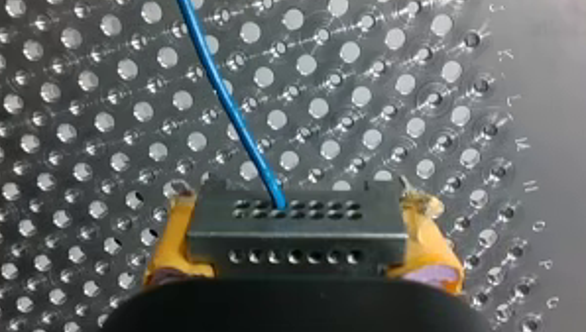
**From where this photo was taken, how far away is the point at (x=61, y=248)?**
about 13.0in

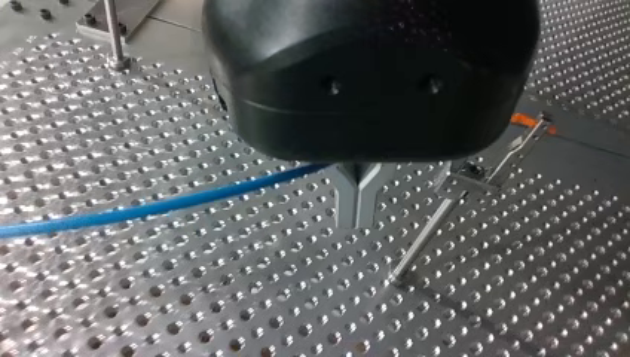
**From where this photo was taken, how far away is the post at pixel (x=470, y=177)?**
about 9.4in

